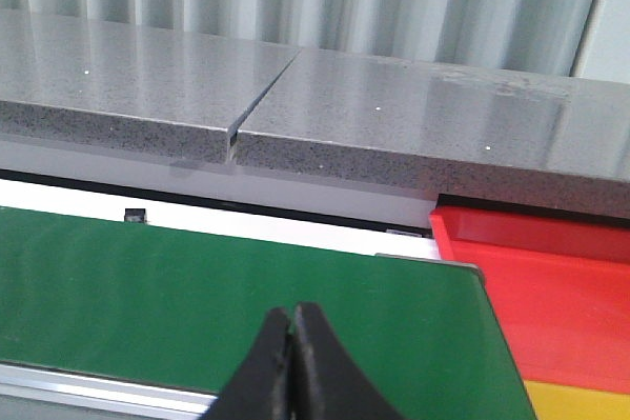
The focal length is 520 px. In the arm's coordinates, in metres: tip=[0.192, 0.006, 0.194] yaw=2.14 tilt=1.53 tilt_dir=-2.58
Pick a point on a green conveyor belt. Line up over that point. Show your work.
Green conveyor belt: at (130, 301)
Where the gripper would land: below the picture
Gap right in the picture: about -0.092 m
Gap up in the picture: about 0.163 m
Picture right, in the arm's axes = (cos(yaw), sin(yaw)) = (cos(2.14), sin(2.14)) = (-0.539, 0.842)
Picture up, in the arm's axes = (-sin(yaw), cos(yaw)) = (-0.842, -0.539)
Move = gap right * picture right + gap up * picture up = -0.092 * (-0.539, 0.842) + 0.163 * (-0.842, -0.539) = (-0.088, -0.165) m
New position = tip + move = (0.192, 0.006) + (-0.088, -0.165) = (0.104, -0.159) m
Length of the move = sqrt((-0.088)^2 + (-0.165)^2) = 0.187 m
Lined up before moving (within 0.02 m)? 0.187 >= 0.02, so no
